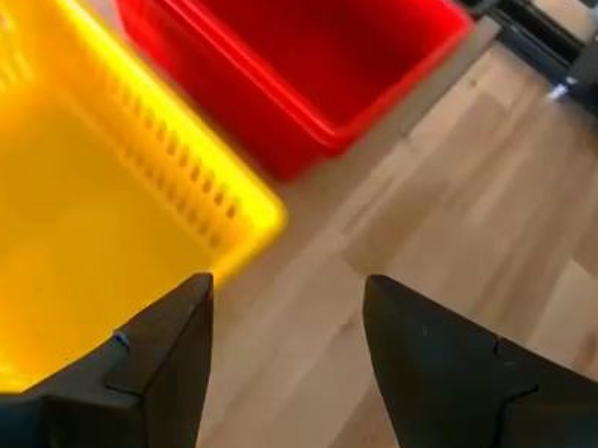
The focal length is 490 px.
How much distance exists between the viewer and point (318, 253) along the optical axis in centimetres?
41.6

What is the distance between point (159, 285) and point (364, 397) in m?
0.225

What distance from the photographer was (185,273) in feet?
0.709

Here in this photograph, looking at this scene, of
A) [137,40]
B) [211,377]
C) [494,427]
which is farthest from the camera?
[211,377]

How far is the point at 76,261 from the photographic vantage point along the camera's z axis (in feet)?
0.665

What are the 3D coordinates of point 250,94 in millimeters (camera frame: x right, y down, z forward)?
(-21, -56, 209)

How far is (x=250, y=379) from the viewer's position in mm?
355

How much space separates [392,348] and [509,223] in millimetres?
447

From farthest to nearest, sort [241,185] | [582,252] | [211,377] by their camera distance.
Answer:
[582,252]
[211,377]
[241,185]

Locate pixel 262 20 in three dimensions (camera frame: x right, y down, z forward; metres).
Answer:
(-0.022, -0.122, 0.291)

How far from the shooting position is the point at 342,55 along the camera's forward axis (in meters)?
0.297

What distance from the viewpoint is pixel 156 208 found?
22.2 cm

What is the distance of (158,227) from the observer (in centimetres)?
21.9

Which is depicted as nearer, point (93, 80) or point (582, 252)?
point (93, 80)

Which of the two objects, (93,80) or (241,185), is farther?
(93,80)

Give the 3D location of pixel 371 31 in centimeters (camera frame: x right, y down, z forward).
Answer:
(4.1, -11.0, 28.2)

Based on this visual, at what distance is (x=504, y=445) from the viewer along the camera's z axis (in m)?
0.062

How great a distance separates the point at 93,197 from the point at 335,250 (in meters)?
0.243

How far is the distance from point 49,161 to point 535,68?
1.924 ft

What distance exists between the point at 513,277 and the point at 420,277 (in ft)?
0.324

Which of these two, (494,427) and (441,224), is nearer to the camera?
(494,427)

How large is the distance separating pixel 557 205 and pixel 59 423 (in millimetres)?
571

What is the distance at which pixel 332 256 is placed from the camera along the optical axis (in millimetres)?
418
